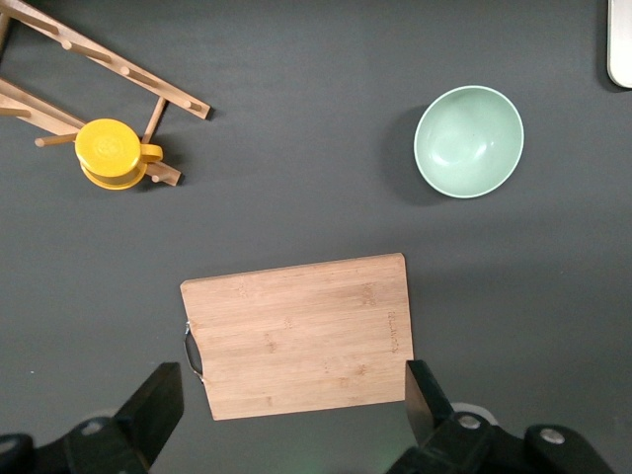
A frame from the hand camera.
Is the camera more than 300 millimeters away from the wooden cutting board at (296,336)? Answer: yes
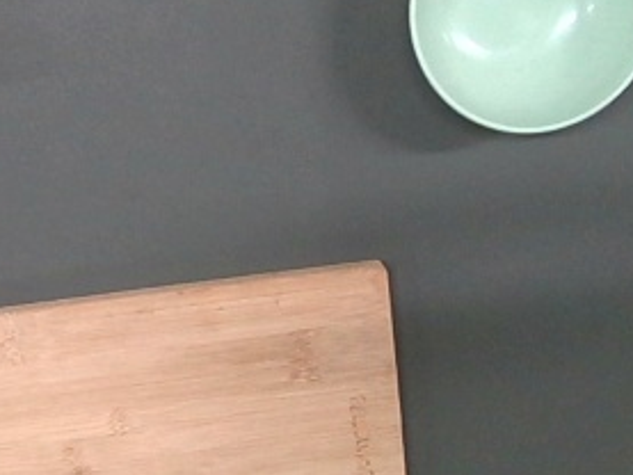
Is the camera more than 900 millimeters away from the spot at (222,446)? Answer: no
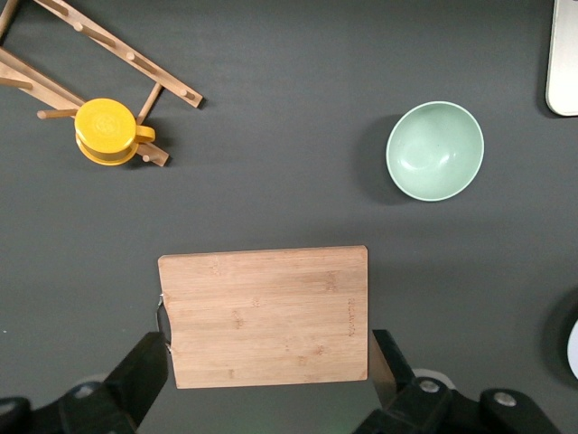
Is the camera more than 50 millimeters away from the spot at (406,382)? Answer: yes
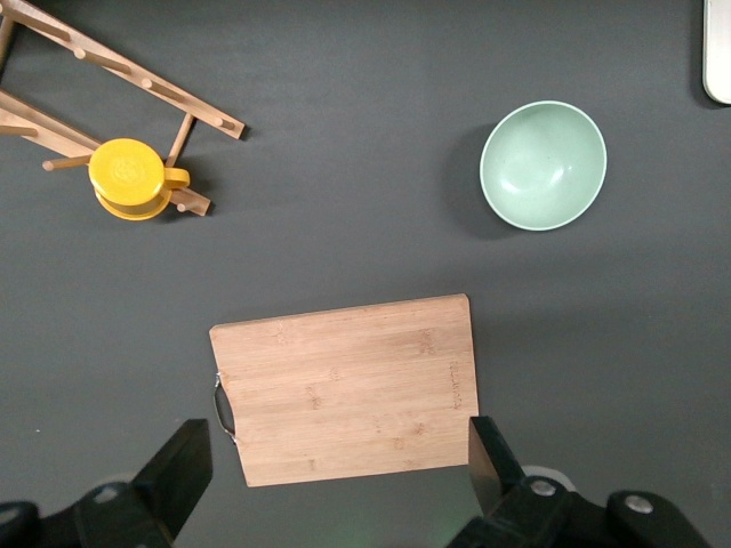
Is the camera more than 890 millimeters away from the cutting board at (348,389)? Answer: no
